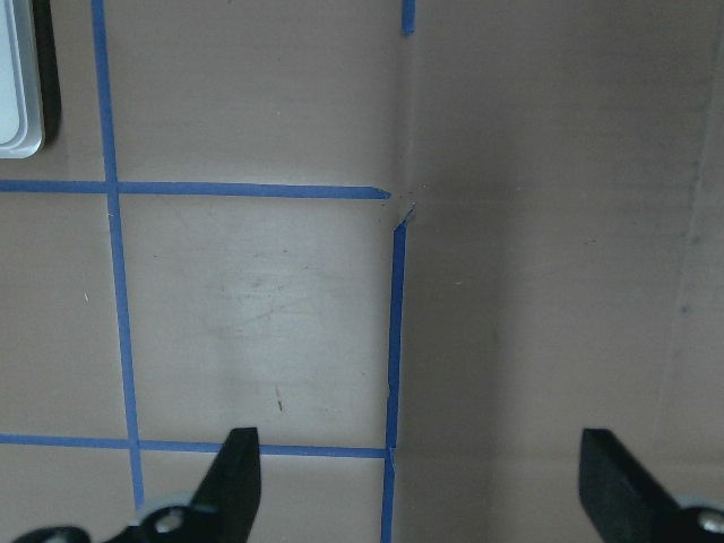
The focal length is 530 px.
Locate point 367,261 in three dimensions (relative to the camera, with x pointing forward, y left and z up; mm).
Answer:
(447, 4, 7)

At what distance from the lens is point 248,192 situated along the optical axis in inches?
17.07

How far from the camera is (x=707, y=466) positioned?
1.637 feet

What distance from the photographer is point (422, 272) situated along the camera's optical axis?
44.8cm

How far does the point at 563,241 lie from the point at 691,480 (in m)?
0.276

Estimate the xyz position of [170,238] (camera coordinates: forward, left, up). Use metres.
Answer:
(0.445, 0.169, 0.027)

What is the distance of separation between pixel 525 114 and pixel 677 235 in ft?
0.537

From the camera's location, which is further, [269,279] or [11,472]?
[11,472]

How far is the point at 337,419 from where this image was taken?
19.07 inches

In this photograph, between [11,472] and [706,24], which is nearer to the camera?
[706,24]

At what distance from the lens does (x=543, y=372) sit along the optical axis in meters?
0.470

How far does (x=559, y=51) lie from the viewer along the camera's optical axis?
403 mm

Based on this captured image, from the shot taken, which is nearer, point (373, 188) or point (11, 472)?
point (373, 188)

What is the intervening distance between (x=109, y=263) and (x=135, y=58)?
0.169 m

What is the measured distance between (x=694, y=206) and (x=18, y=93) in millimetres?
532

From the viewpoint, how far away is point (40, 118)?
404mm

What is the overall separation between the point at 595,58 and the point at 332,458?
0.408 metres

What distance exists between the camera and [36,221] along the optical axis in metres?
0.442

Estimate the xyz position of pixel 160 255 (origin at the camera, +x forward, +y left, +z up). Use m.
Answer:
(0.449, 0.179, 0.013)

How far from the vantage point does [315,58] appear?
16.00 inches

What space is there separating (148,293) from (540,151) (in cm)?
34.9
